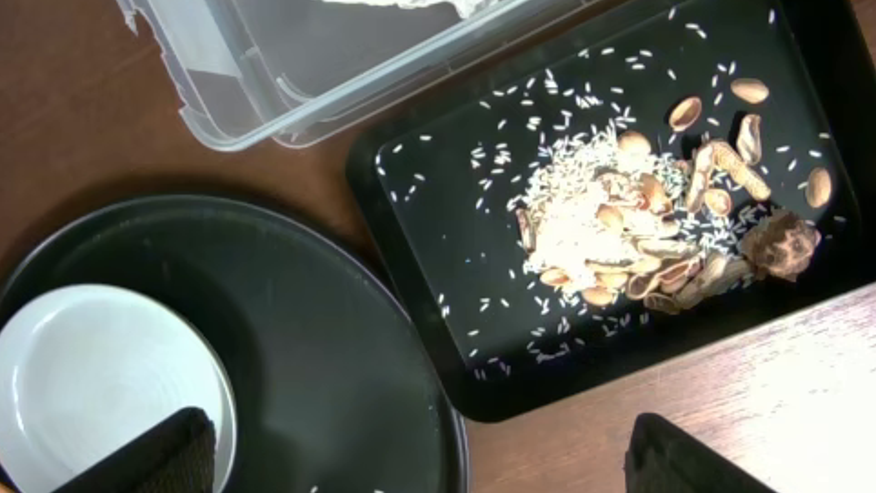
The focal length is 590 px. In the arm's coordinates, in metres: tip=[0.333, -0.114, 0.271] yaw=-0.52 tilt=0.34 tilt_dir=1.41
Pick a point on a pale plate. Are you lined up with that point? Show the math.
Pale plate: pixel (100, 364)
Where the gripper would land: (474, 234)
Offset right in the image ≈ -0.262 m
Offset up in the image ≈ -0.098 m
Image right, in the arm's axes = (cos(yaw), sin(yaw)) = (cos(-0.52), sin(-0.52)) = (0.868, -0.497)
Image up, in the arm's axes = (-sin(yaw), cos(yaw)) = (0.497, 0.868)
Move = offset right × image right + offset up × image up = -0.262 × (0.868, -0.497) + (-0.098) × (0.497, 0.868) = (-0.276, 0.045) m
Target = tip + move = (0.333, -0.114) + (-0.276, 0.045) = (0.057, -0.069) m
Length of the move = √((-0.276)² + 0.045²) = 0.280 m
Lined up (within 0.02 m)? 0.280 ≥ 0.02, so no
